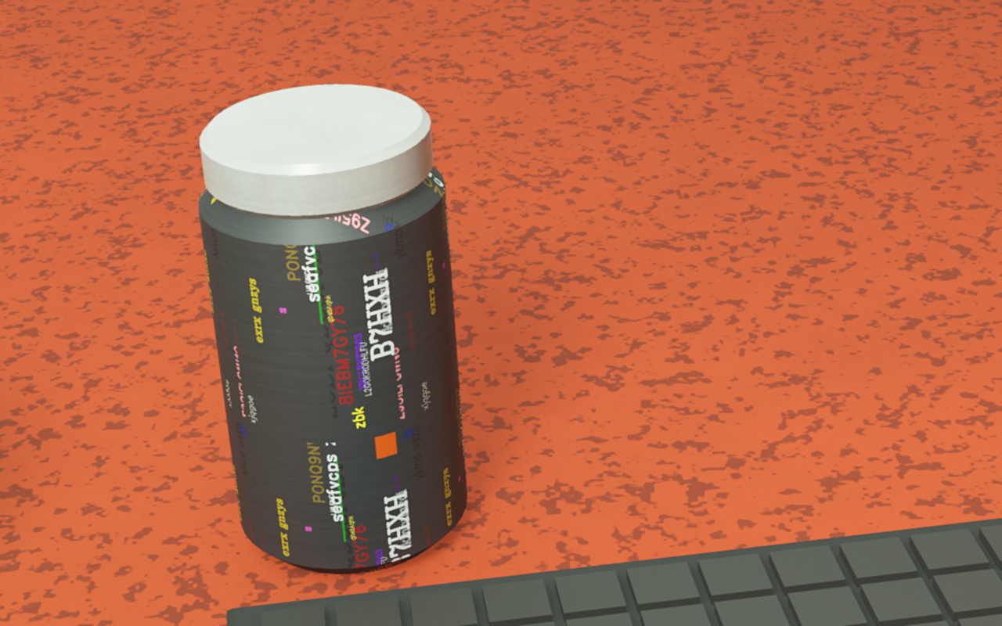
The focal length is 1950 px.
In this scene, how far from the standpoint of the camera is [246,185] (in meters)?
0.491

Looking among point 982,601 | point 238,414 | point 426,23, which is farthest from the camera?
point 426,23

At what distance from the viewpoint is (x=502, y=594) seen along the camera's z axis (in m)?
0.501

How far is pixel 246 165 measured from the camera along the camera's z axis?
1.604 ft

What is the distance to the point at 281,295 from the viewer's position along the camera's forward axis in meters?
0.498

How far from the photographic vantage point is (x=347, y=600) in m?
0.507

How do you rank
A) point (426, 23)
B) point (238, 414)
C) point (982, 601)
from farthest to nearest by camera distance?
point (426, 23), point (238, 414), point (982, 601)

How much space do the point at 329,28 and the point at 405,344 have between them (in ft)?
1.590

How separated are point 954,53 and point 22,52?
449 millimetres

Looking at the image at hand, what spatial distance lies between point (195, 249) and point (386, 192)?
26.3cm

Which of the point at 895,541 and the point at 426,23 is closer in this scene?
the point at 895,541

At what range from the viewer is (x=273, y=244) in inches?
19.36

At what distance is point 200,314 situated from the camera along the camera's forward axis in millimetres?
692

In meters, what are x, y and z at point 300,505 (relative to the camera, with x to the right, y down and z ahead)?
(-0.054, 0.052, 0.527)

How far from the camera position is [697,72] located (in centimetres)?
88.5

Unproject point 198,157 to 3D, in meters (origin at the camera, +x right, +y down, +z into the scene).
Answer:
(-0.128, -0.066, 0.825)

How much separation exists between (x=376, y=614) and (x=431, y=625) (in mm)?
15

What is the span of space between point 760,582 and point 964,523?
6.4 centimetres

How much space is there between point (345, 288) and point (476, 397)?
0.458 feet

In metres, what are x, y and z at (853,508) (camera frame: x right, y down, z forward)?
(0.101, 0.056, 0.559)

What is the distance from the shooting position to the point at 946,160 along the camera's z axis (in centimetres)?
78.0
